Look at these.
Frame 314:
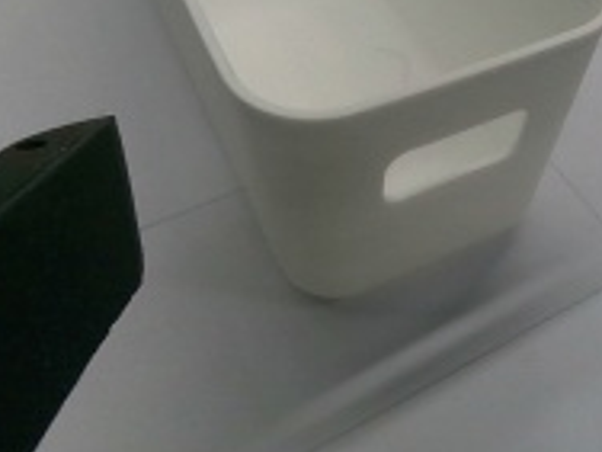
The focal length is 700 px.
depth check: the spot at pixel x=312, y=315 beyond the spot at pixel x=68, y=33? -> No
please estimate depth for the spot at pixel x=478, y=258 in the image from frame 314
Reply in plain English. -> From where the picture was taken, the spot at pixel x=478, y=258 in the image from frame 314 is about 22.6 centimetres away.
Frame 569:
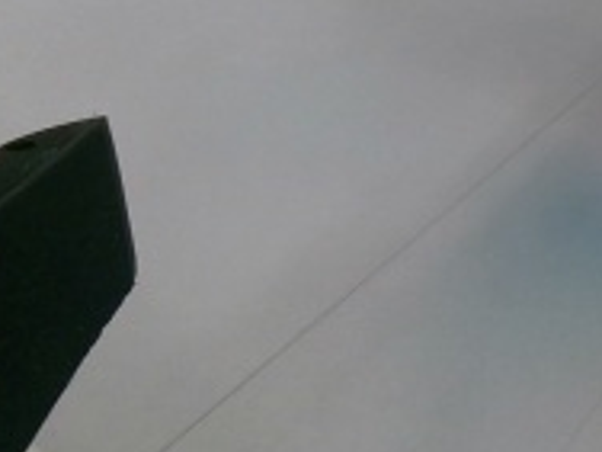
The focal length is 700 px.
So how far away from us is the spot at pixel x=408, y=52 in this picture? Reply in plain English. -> From where the picture was taken, the spot at pixel x=408, y=52 is about 33.8 centimetres away.
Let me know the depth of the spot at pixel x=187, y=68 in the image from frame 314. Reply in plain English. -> The spot at pixel x=187, y=68 in the image from frame 314 appears at a camera distance of 28.4 centimetres.
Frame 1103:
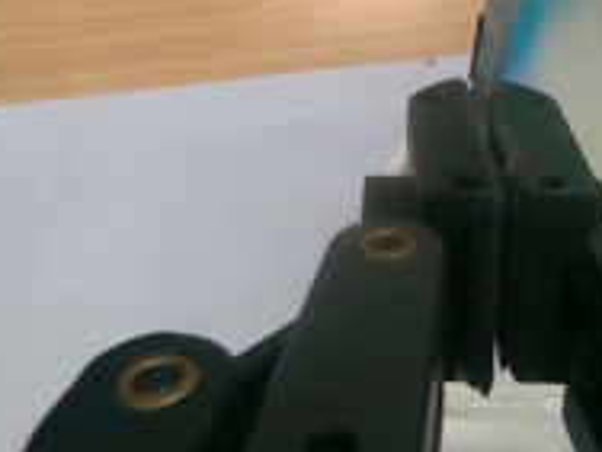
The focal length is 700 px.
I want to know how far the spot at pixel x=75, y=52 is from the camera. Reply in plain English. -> Looking through the camera, the spot at pixel x=75, y=52 is about 30.3 centimetres away.
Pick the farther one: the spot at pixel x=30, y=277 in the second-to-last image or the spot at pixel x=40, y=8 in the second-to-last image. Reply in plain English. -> Comparing how far the spot at pixel x=30, y=277 in the second-to-last image and the spot at pixel x=40, y=8 in the second-to-last image are from the camera, the farther is the spot at pixel x=40, y=8 in the second-to-last image.
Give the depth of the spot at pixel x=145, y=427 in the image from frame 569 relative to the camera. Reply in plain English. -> The spot at pixel x=145, y=427 in the image from frame 569 has a depth from the camera of 22.6 centimetres.
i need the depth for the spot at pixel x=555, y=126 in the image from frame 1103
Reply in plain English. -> Looking through the camera, the spot at pixel x=555, y=126 in the image from frame 1103 is about 9.9 centimetres away.
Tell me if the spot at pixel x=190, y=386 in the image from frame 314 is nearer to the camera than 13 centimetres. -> No
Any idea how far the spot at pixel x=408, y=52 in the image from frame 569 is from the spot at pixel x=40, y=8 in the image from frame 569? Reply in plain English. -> Taking depth into account, the spot at pixel x=408, y=52 in the image from frame 569 and the spot at pixel x=40, y=8 in the image from frame 569 are 16.8 centimetres apart.
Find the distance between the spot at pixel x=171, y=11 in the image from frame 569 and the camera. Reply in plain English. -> By my estimate, the spot at pixel x=171, y=11 in the image from frame 569 is 33.9 centimetres from the camera.
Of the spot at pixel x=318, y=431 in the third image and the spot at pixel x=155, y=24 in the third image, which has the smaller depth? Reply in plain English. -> Comparing how far the spot at pixel x=318, y=431 in the third image and the spot at pixel x=155, y=24 in the third image are from the camera, the nearer is the spot at pixel x=318, y=431 in the third image.
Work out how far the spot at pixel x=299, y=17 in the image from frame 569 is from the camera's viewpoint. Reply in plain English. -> The spot at pixel x=299, y=17 in the image from frame 569 lies at roughly 34.5 centimetres from the camera.
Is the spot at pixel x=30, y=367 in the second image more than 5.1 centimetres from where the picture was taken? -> Yes
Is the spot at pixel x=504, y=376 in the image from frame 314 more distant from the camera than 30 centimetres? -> No
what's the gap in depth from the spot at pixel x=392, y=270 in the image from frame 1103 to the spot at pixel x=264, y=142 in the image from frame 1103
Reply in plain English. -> From the viewpoint, the spot at pixel x=264, y=142 in the image from frame 1103 is farther than the spot at pixel x=392, y=270 in the image from frame 1103 by approximately 18.1 centimetres.
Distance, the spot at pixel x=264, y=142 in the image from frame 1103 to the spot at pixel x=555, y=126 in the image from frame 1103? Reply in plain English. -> Measured in 3D, the distance from the spot at pixel x=264, y=142 in the image from frame 1103 to the spot at pixel x=555, y=126 in the image from frame 1103 is 16.7 centimetres.
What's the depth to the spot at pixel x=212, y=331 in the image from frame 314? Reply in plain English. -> The z-distance from the camera to the spot at pixel x=212, y=331 in the image from frame 314 is 22.1 centimetres.
